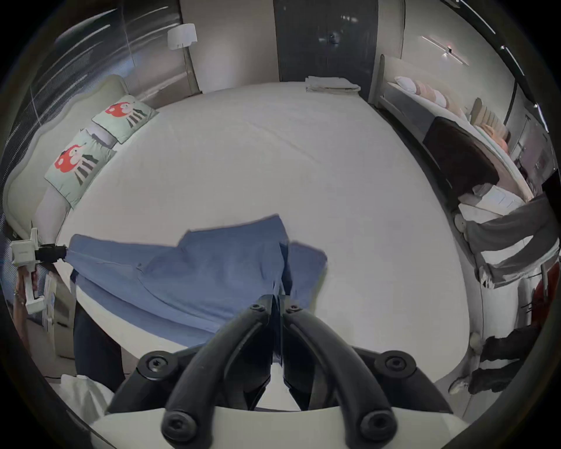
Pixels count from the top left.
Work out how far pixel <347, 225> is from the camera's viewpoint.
about 0.266 m

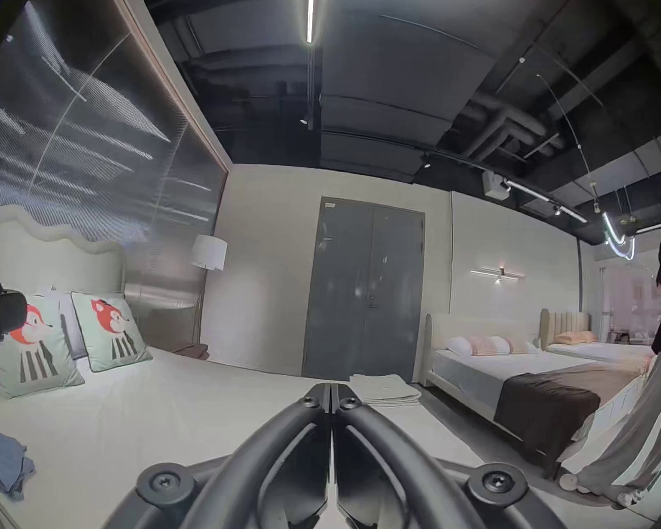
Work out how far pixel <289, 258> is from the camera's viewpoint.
about 2.932 m

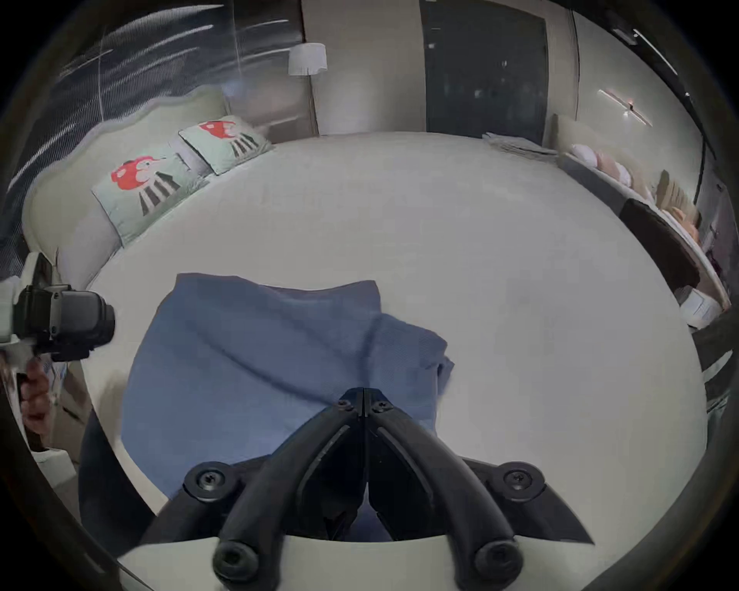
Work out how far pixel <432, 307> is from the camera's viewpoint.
about 0.171 m

